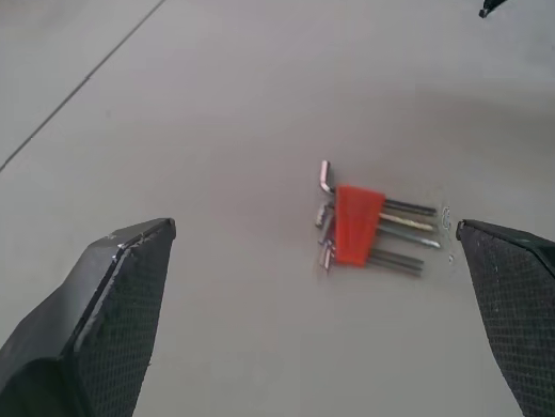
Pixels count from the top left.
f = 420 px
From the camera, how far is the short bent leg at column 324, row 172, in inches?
The depth at the short bent leg at column 324, row 172 is 9.7 inches.
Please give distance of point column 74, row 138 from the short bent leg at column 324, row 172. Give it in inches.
From point column 74, row 138 to the short bent leg at column 324, row 172 it is 6.0 inches.
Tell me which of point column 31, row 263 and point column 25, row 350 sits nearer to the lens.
Between point column 25, row 350 and point column 31, row 263, the nearer to the camera turns out to be point column 25, row 350.
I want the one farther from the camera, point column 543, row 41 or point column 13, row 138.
Out of point column 543, row 41 and point column 13, row 138, the one further from the camera is point column 543, row 41.
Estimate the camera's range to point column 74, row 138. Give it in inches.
By my estimate, point column 74, row 138 is 10.0 inches from the camera.
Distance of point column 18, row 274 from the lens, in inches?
The photo places point column 18, row 274 at a depth of 7.7 inches.
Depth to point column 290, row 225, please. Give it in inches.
Relative to the camera, point column 290, row 225 sits at a depth of 8.8 inches.
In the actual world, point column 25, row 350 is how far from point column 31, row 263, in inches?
In the real scene, point column 25, row 350 and point column 31, row 263 are separated by 6.5 inches, point to point.
